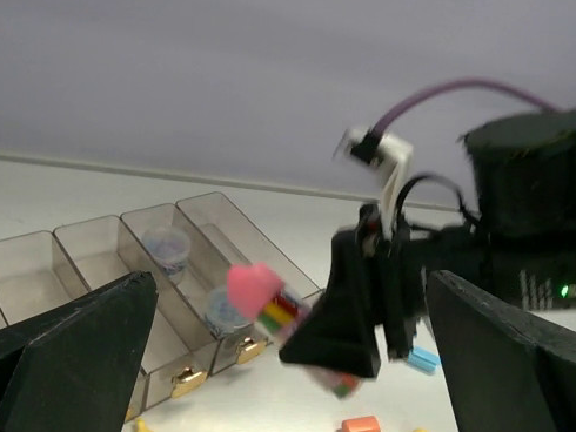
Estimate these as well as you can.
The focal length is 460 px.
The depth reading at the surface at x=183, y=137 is 78 cm.
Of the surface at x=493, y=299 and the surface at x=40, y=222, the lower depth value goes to the surface at x=493, y=299.
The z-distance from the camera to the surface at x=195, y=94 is 74 cm.
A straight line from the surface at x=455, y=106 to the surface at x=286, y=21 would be 36 cm long.
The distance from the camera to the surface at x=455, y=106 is 85 cm.
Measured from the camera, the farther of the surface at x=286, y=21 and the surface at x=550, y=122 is the surface at x=286, y=21.
